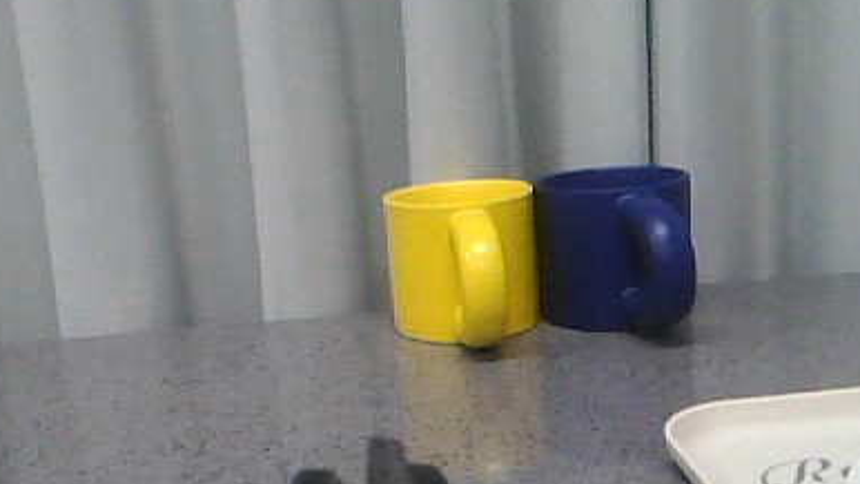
Does the yellow mug stretch wider than 21 centimeters? Answer yes or no.
Answer: No.
